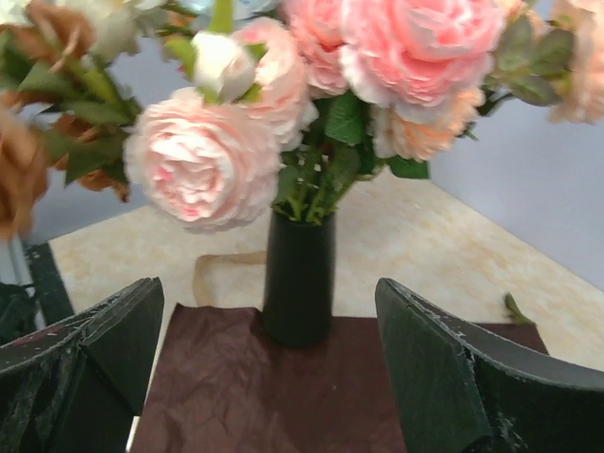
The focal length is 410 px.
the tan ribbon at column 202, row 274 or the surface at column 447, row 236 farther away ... The surface at column 447, row 236
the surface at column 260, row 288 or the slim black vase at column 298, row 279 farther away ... The surface at column 260, row 288
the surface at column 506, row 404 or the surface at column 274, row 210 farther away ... The surface at column 274, row 210
